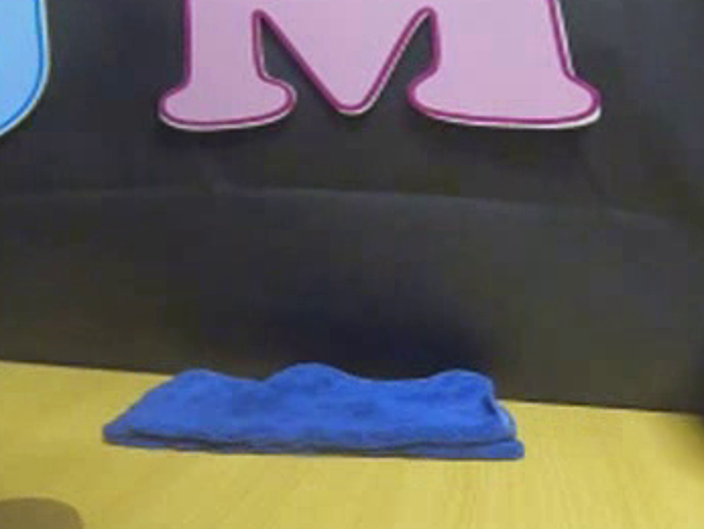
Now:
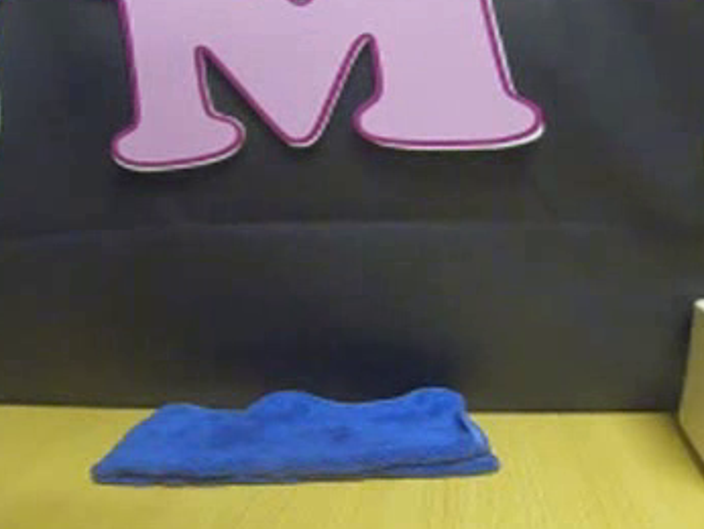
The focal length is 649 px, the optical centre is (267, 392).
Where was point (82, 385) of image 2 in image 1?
[103, 344]
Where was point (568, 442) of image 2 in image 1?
[596, 434]
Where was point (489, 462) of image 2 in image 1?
[513, 448]
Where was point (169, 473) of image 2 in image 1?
[184, 436]
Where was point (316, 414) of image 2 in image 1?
[339, 388]
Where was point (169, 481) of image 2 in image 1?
[183, 444]
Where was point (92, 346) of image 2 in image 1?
[120, 306]
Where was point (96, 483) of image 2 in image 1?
[107, 442]
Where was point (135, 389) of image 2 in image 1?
[157, 351]
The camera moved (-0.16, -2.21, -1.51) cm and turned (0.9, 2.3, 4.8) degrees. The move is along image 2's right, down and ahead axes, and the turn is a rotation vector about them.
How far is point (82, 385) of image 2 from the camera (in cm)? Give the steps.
Match in image 1: (103, 344)
Lens distortion: too large to triangulate
Depth by eye ≈ 71.4 cm
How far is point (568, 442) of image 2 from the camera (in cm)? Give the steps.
Match in image 1: (596, 434)
Lens distortion: too large to triangulate
Depth by eye ≈ 54.9 cm
